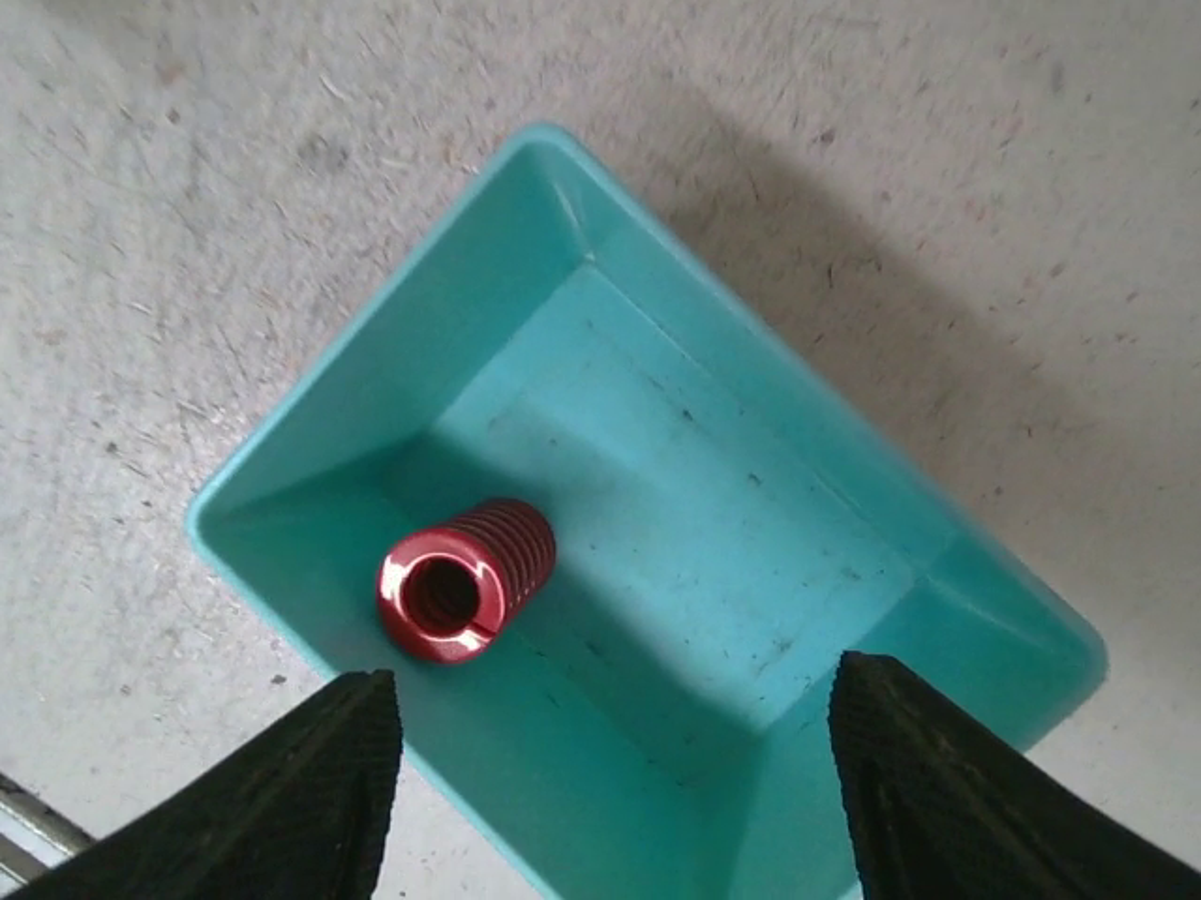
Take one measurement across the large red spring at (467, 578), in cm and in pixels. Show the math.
Real size ≈ 2.7 cm
Edge pixels: (420, 531), (509, 620)
Size in pixels = √((509 − 420)² + (620 − 531)²) = 126 px
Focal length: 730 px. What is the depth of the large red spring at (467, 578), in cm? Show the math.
Depth = focal length × real size ÷ size in pixels = 730 × 2.7 ÷ 126 = 15.6 cm
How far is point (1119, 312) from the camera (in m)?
0.186
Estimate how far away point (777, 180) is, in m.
0.194
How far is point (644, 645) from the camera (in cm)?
20.1
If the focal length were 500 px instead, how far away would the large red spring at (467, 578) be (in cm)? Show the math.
Depth = focal length × real size ÷ size in pixels = 500 × 2.7 ÷ 126 = 10.7 cm
